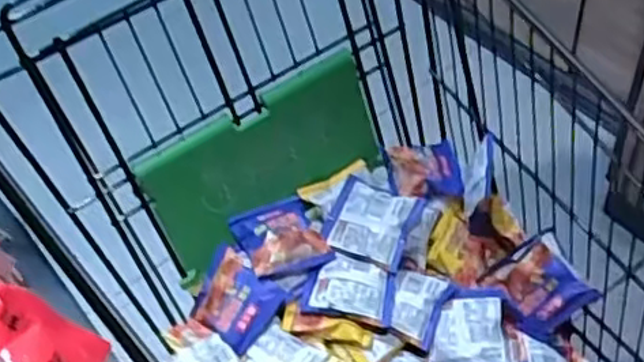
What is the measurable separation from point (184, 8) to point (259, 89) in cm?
11.6

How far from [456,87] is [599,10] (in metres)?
0.72

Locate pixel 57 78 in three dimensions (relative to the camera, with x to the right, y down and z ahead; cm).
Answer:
(-23.0, -9.0, 72.6)

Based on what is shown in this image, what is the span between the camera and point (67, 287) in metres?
0.76

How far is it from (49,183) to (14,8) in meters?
0.16

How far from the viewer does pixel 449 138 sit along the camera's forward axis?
0.93 m

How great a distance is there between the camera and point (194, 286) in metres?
0.86

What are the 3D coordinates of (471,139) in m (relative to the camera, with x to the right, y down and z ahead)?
(0.167, -0.046, 0.916)

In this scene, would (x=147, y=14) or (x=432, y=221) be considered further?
(x=432, y=221)

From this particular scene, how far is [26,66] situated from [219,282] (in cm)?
28.0

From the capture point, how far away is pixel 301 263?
2.738 feet

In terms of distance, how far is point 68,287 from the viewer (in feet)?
2.50

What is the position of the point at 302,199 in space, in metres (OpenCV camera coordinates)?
(-0.020, 0.020, 0.886)

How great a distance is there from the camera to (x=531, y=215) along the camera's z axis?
0.86m

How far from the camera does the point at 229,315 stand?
82.1cm

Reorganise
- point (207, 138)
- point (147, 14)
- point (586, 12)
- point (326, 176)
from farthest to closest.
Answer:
point (586, 12) → point (326, 176) → point (207, 138) → point (147, 14)

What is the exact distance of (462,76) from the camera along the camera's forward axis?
910 mm

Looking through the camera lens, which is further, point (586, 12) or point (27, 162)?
point (586, 12)

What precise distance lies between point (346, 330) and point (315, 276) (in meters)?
0.06

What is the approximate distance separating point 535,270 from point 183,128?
37.7 centimetres

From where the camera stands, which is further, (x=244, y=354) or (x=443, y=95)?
(x=443, y=95)

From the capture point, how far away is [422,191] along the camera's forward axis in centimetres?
88.6

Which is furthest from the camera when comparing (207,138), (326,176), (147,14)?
(326,176)
